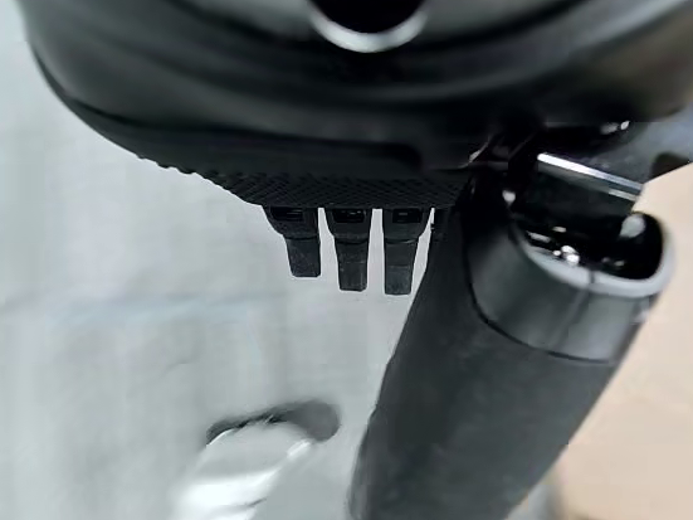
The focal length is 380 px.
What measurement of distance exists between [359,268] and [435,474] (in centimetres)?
11.8

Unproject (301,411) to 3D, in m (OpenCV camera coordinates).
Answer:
(-0.067, 0.230, 0.576)

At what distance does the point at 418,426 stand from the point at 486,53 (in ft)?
0.192

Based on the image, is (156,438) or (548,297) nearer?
(548,297)

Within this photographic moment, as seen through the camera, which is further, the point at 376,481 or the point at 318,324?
the point at 318,324

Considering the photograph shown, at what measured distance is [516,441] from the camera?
5.7 cm

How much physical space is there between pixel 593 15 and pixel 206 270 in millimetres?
608

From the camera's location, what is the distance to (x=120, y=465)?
0.510 metres

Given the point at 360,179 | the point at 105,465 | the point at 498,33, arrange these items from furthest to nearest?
the point at 105,465 → the point at 360,179 → the point at 498,33

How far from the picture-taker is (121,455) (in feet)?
1.682

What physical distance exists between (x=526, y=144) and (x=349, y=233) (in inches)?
3.55

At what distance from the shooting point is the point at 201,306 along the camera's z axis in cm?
58.6

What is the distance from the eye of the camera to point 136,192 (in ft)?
1.990

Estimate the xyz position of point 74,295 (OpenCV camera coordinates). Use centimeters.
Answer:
(-36.6, 4.9, 55.4)

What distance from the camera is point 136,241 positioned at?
1.940 ft

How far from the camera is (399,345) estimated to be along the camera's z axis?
0.237 feet

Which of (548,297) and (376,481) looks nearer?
(548,297)

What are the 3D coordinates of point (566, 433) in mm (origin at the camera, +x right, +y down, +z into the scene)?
(36, 28, 57)

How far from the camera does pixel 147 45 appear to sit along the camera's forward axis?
0.050 meters

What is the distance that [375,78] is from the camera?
4.9 cm

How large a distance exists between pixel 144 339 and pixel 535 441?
59.3cm

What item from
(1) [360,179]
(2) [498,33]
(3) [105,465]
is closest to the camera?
(2) [498,33]
